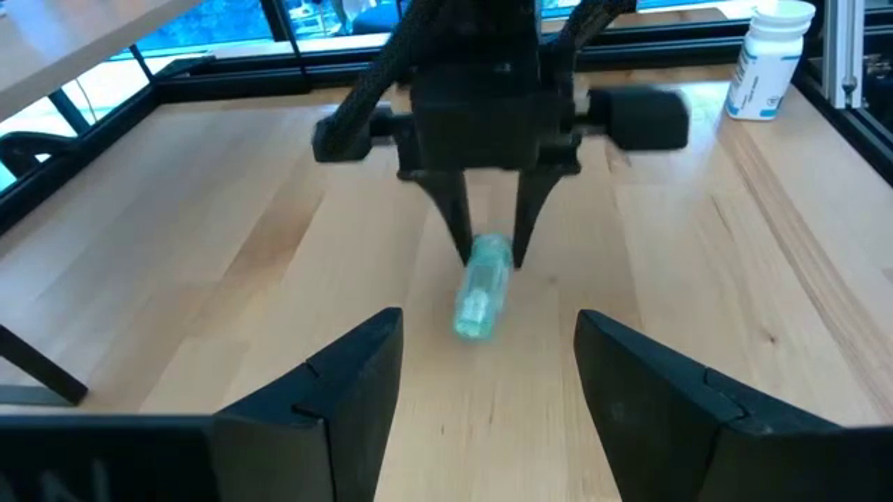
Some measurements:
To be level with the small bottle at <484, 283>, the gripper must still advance 15 centimeters.
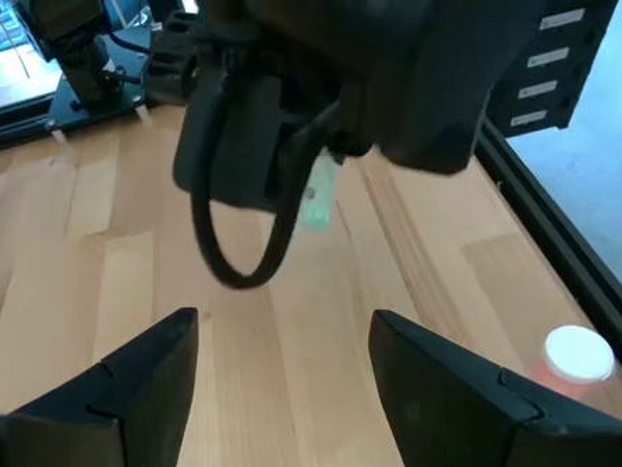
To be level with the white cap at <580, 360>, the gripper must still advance 8 centimeters.
